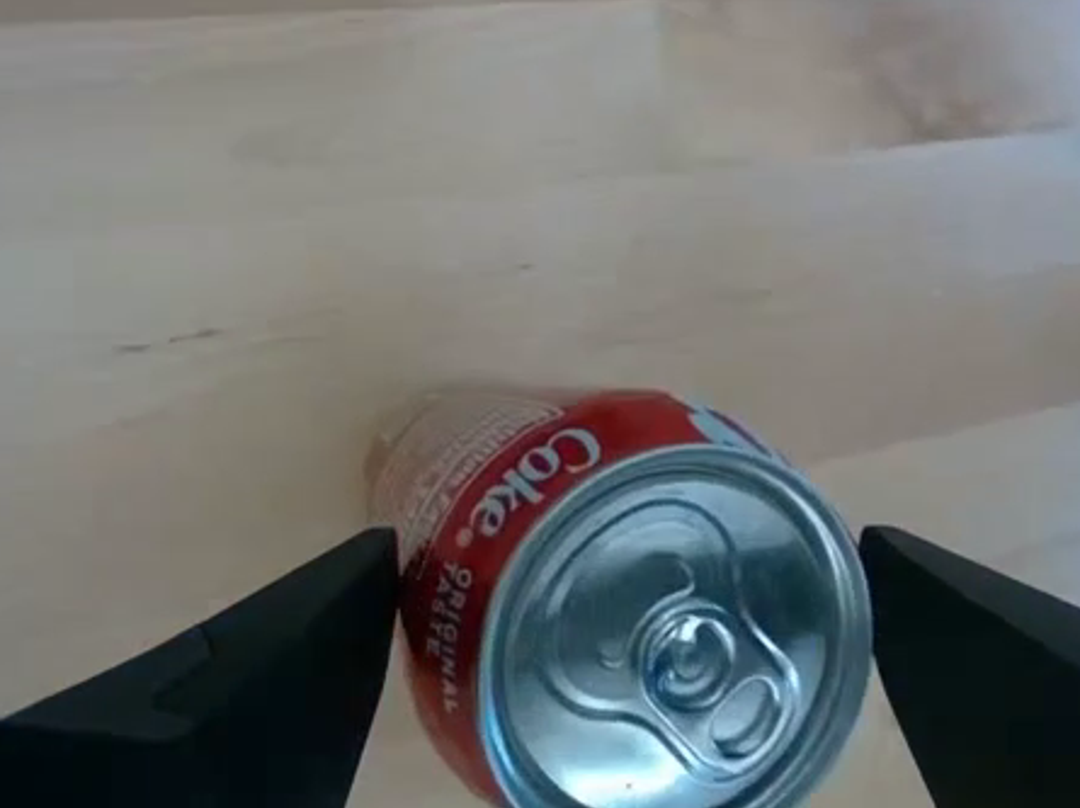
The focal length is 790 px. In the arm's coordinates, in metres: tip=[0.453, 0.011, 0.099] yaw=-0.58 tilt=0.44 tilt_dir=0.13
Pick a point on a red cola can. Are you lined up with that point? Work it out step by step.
Red cola can: at (632, 610)
Spot straight below the gripper: (618, 560)
Error right in the image ≈ -0.005 m
Error up in the image ≈ -0.002 m
Image right, in the arm's axes = (cos(yaw), sin(yaw)) = (cos(-0.58), sin(-0.58)) = (0.836, -0.548)
Image up, in the arm's axes = (-sin(yaw), cos(yaw)) = (0.548, 0.836)
Move = error right · image right + error up · image up = -0.005 · (0.836, -0.548) + (-0.002) · (0.548, 0.836) = (-0.005, 0.001) m
New position = tip + move = (0.453, 0.011) + (-0.005, 0.001) = (0.448, 0.012) m
Length of the move = √((-0.005)² + 0.001²) = 0.005 m
Lined up (within 0.02 m)? 0.005 < 0.02, so yes
